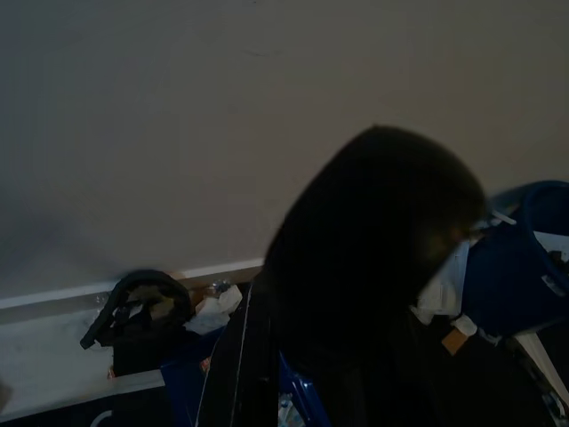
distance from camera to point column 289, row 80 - 309 millimetres.
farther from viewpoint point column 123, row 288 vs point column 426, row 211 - Point column 123, row 288.
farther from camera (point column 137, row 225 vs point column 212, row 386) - Point column 137, row 225.
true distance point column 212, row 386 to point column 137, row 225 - 409 millimetres.
